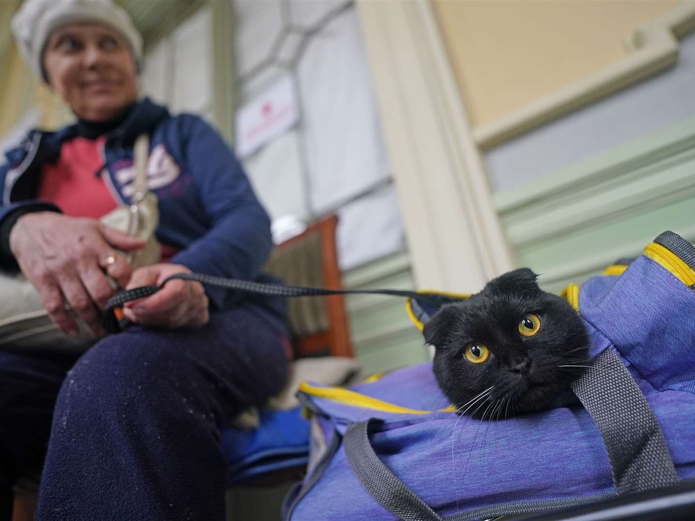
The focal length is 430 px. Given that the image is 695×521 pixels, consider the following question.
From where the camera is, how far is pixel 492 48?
83cm

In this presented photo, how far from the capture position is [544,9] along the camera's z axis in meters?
0.76

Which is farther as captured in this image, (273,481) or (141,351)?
(273,481)

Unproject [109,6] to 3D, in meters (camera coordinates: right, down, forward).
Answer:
(-0.45, -0.48, 0.81)

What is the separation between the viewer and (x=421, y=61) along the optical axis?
35.2 inches

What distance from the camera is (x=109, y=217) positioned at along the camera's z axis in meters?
0.56

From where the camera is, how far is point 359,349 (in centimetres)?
95

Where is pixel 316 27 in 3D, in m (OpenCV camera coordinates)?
(-0.09, -0.69, 1.28)

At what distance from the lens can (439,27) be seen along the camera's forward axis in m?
0.92

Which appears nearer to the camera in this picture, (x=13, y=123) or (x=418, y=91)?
(x=418, y=91)

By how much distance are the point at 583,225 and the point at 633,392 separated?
440 mm

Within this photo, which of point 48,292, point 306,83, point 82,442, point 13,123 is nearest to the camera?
point 82,442

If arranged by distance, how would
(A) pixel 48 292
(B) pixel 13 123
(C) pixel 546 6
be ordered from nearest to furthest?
(A) pixel 48 292
(C) pixel 546 6
(B) pixel 13 123

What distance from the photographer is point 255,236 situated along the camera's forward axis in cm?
62

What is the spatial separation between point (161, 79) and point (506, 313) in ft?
5.98

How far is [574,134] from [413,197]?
0.29 metres

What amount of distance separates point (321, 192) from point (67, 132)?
587mm

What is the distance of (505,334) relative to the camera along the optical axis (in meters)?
0.35

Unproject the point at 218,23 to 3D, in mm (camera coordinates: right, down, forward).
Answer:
(-462, -847, 1528)

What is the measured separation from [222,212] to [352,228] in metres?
0.44

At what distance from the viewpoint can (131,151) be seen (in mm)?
740

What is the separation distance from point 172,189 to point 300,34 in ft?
2.83

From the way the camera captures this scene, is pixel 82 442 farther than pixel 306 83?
No
